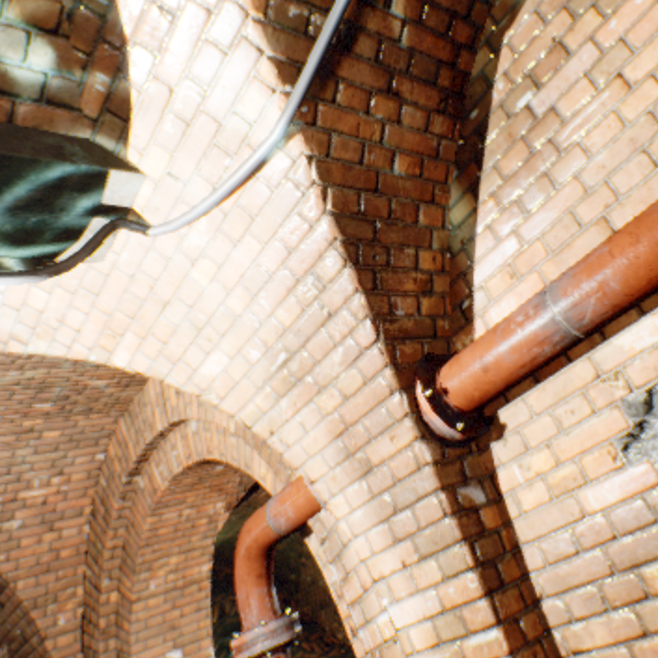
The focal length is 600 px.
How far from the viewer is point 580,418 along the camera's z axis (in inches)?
79.8

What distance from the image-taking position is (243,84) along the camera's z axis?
6.29ft

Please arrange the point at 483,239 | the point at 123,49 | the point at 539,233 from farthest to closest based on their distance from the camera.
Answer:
1. the point at 483,239
2. the point at 539,233
3. the point at 123,49

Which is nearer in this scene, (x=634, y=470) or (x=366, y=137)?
(x=634, y=470)

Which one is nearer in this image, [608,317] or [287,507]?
[608,317]

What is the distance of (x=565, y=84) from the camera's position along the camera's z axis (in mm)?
2022

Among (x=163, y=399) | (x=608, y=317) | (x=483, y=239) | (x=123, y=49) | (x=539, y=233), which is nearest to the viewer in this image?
(x=608, y=317)

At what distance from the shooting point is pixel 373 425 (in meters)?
2.36

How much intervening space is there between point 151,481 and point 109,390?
810mm

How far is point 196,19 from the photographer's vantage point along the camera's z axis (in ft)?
5.95

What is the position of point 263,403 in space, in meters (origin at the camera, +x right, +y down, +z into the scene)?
(-0.28, 0.32, 2.73)

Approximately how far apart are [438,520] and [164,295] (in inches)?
57.9

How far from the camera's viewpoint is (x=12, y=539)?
538cm

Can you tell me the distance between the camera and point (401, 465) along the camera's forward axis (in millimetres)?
2305

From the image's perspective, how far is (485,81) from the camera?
2.30 meters

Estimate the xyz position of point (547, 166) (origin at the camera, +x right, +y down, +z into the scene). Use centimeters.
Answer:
(81, -60, 210)

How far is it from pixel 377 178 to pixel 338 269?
1.26 ft

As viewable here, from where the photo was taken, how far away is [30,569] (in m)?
5.53

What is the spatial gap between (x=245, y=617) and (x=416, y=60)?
296cm

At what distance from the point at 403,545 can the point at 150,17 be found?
206cm

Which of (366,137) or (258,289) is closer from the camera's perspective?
(366,137)

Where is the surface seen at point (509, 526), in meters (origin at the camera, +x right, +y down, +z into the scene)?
(0.69, 0.73, 2.28)

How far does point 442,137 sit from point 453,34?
0.40m
